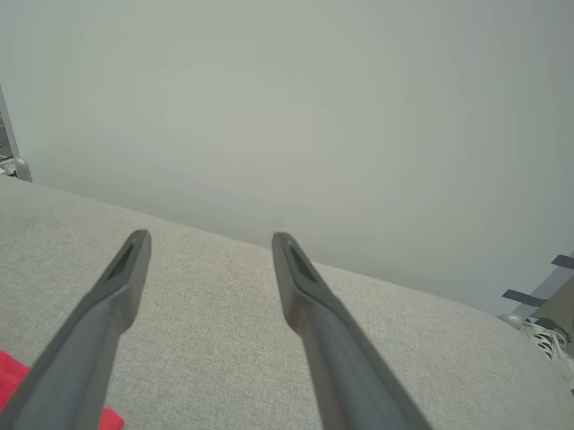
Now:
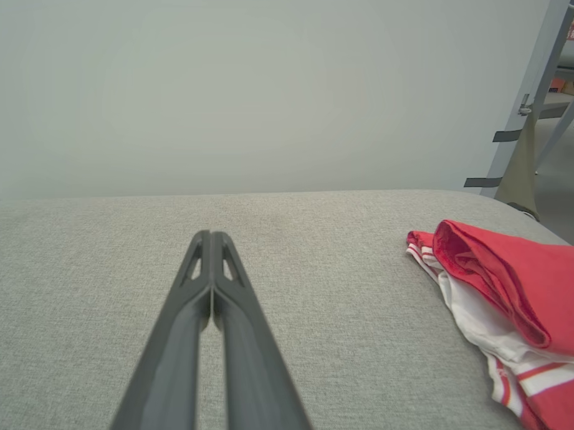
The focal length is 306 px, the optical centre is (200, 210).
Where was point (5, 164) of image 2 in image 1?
[37, 131]
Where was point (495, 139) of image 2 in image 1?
[555, 261]
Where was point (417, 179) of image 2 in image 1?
[454, 274]
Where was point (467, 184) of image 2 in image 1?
[506, 294]
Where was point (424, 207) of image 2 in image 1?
[450, 339]
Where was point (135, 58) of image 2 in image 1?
[189, 67]
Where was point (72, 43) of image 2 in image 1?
[127, 33]
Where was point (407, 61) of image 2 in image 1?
[489, 154]
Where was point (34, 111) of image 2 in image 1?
[75, 90]
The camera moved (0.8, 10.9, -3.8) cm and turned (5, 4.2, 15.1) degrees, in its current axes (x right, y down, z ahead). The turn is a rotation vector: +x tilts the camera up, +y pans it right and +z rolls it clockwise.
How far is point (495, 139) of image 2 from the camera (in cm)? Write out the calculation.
Same point in image 1: (555, 261)
Lens distortion: too large to triangulate
Estimated depth ≈ 54.8 cm
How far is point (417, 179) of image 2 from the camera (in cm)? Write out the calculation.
Same point in image 1: (454, 274)
Lens distortion: too large to triangulate
Estimated depth ≈ 61.3 cm
